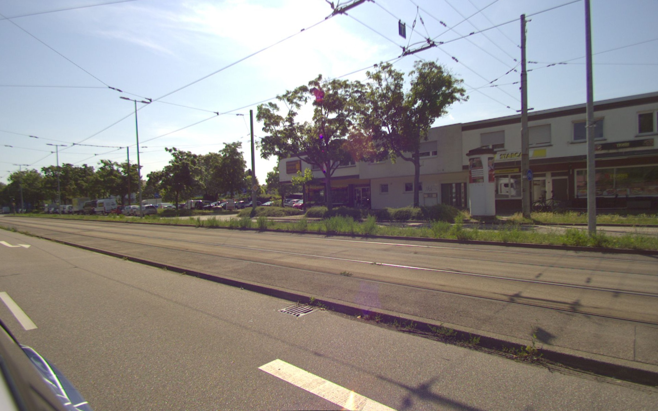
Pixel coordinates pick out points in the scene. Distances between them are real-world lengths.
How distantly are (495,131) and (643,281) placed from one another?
74.3 feet

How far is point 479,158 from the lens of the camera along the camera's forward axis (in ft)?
65.3

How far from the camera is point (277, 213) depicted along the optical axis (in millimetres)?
31007

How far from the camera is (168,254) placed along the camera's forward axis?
414 inches

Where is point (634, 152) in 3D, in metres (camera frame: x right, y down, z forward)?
(18.61, -3.02, 20.50)

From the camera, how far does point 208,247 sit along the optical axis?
38.4ft

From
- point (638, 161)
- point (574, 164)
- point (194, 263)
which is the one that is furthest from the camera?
point (574, 164)

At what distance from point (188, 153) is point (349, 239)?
41.3 metres

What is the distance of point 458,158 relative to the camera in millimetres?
27442

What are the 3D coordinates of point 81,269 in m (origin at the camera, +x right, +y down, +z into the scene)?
(-6.16, 1.60, 8.69)

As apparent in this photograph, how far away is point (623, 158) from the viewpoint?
2250cm

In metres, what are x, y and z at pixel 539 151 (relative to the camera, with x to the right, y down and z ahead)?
(15.05, -3.55, 23.82)

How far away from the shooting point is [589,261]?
7.28 m

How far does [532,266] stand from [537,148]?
20840mm

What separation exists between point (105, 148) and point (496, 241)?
2520 cm

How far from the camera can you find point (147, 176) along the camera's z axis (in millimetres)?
46193

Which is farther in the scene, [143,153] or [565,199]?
[143,153]

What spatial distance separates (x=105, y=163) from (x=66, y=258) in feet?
194

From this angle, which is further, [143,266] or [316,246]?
[316,246]

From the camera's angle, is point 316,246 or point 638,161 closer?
point 316,246

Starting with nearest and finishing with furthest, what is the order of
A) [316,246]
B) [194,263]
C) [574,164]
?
[194,263] < [316,246] < [574,164]

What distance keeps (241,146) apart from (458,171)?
3247 cm

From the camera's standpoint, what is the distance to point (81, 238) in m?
17.3
